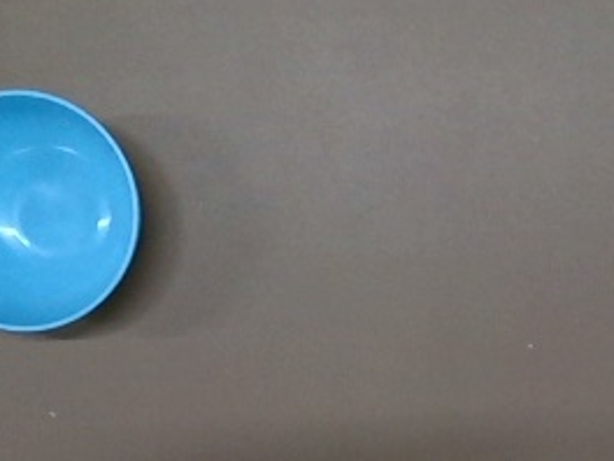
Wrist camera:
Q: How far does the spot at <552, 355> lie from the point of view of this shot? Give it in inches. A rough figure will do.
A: About 21 in.
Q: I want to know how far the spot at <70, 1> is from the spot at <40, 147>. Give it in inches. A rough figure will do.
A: About 4 in.
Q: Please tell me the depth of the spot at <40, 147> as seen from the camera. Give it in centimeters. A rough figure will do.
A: About 56 cm.
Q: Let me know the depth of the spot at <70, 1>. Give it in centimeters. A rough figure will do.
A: About 58 cm.
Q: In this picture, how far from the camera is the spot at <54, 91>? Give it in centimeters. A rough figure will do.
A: About 58 cm.
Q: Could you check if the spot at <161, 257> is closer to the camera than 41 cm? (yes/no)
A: No.
